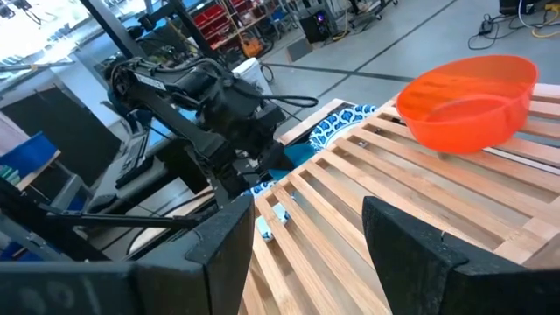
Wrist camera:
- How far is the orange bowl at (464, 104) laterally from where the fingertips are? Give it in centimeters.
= 19.6 right
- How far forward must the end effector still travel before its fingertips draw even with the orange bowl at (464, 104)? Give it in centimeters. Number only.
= 23.1
